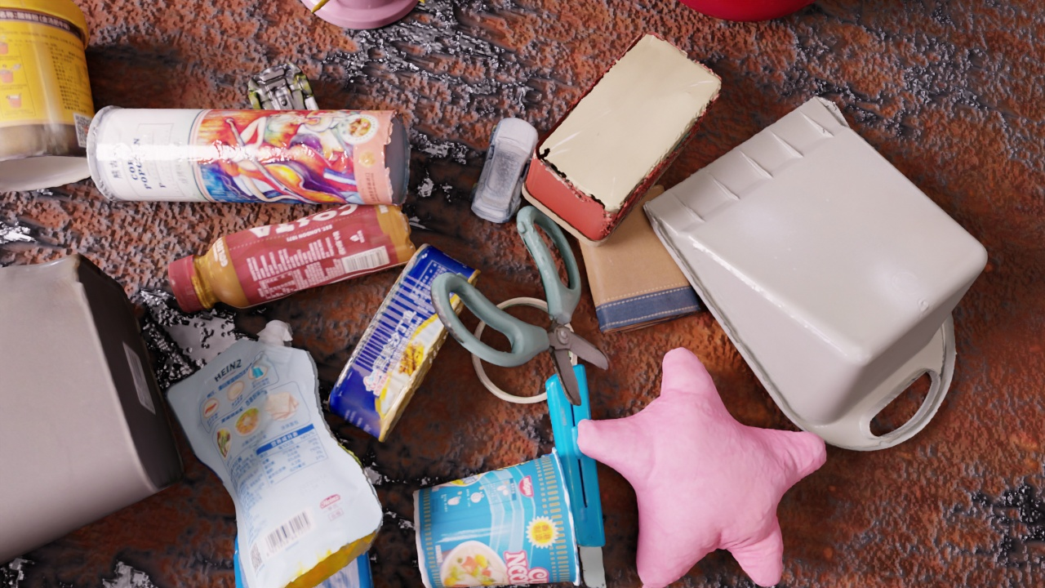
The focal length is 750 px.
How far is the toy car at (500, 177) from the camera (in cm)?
61.9
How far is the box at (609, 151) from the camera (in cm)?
59.8
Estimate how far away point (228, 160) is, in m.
0.51
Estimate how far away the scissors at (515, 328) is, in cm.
56.2
